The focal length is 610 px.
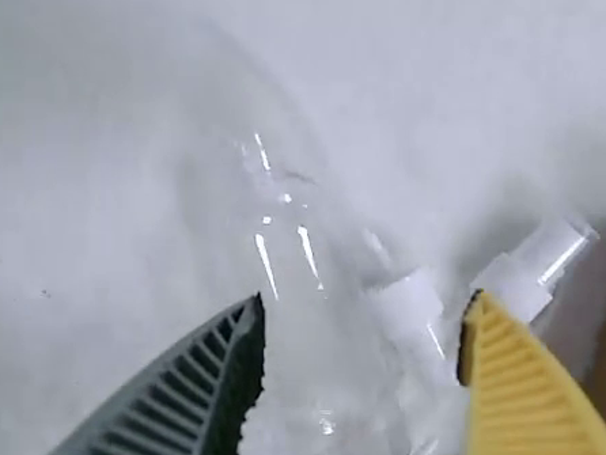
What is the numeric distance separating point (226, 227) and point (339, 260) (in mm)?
41

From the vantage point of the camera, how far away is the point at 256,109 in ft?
0.685

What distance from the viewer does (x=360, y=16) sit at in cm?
21.0

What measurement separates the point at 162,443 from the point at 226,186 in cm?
12.7

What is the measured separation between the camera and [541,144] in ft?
0.714

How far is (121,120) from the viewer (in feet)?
0.673

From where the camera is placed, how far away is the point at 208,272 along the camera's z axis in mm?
210

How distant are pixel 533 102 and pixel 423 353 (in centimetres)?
9.7

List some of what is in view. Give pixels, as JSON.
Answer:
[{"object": "clear bottle", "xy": [294, 239]}]

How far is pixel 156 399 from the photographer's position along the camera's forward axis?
3.85 inches

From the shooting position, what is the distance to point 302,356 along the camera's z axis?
8.44 inches

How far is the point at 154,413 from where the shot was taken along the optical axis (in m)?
0.095

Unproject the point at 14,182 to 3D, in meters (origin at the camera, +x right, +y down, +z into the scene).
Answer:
(-0.095, -0.015, 0.203)

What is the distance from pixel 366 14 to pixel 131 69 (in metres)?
0.082

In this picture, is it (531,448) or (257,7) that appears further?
(257,7)

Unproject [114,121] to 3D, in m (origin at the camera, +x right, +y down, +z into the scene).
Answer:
(-0.063, -0.035, 0.205)
